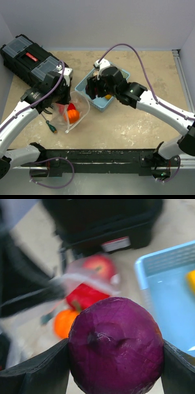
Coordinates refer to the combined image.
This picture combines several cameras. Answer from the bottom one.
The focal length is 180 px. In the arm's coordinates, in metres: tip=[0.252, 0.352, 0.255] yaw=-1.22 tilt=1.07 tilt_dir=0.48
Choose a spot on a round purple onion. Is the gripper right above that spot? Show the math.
Round purple onion: at (115, 347)
Going straight down, the gripper lands at: (115, 342)
Offset right in the image ≈ 0.011 m
Offset up in the image ≈ -0.007 m
Image right, in the arm's axes = (cos(yaw), sin(yaw)) = (cos(-1.22), sin(-1.22)) = (0.344, -0.939)
Image up, in the arm's axes = (-sin(yaw), cos(yaw)) = (0.939, 0.344)
Move = offset right * image right + offset up * image up = 0.011 * (0.344, -0.939) + (-0.007) * (0.939, 0.344) = (-0.003, -0.013) m
New position = tip + move = (0.252, 0.352) + (-0.003, -0.013) = (0.249, 0.339) m
Length of the move = sqrt((-0.003)^2 + (-0.013)^2) = 0.013 m
Lined up (within 0.02 m)? 0.013 < 0.02, so yes
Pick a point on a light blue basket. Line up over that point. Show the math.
Light blue basket: at (138, 268)
Going straight down, the gripper lands at: (115, 342)
Offset right in the image ≈ 0.008 m
Offset up in the image ≈ 0.145 m
Image right, in the arm's axes = (cos(yaw), sin(yaw)) = (cos(-1.22), sin(-1.22)) = (0.344, -0.939)
Image up, in the arm's axes = (-sin(yaw), cos(yaw)) = (0.939, 0.344)
Move = offset right * image right + offset up * image up = 0.008 * (0.344, -0.939) + 0.145 * (0.939, 0.344) = (0.139, 0.042) m
New position = tip + move = (0.252, 0.352) + (0.139, 0.042) = (0.391, 0.394) m
Length of the move = sqrt(0.139^2 + 0.042^2) = 0.145 m
Already lined up (within 0.02 m)? 0.145 >= 0.02, so no
